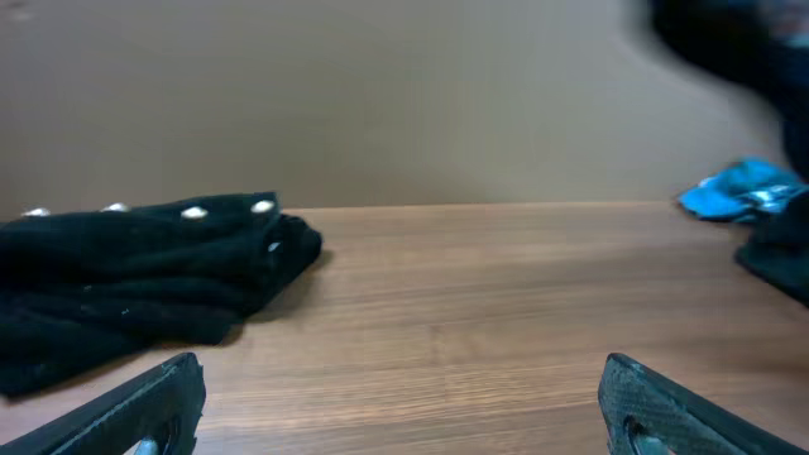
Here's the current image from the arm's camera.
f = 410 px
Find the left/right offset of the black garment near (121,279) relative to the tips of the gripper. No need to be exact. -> 24 centimetres left.
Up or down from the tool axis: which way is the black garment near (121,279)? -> Down.
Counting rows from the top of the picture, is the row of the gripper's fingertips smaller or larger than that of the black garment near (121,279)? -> Larger.
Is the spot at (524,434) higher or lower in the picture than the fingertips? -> Lower.
